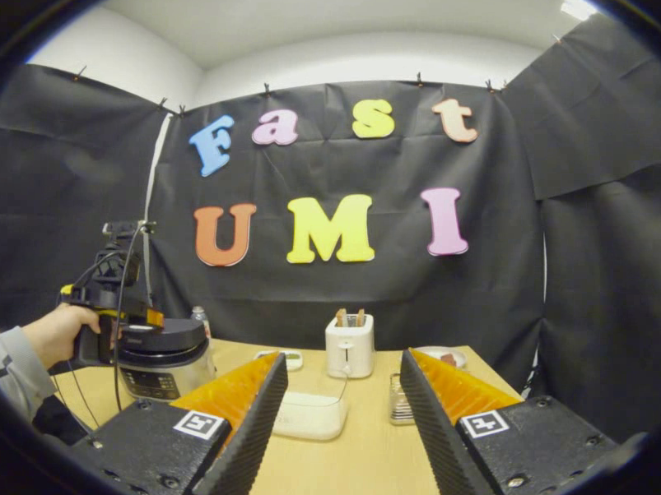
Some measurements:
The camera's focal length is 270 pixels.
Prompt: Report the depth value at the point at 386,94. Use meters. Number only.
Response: 1.120

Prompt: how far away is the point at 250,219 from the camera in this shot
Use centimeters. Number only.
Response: 111.6

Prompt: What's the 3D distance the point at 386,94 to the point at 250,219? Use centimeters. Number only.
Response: 98.6

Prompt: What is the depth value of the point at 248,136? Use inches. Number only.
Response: 46.2

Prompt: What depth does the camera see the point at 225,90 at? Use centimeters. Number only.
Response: 137.1

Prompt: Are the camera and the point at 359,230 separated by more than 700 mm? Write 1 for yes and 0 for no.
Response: 1

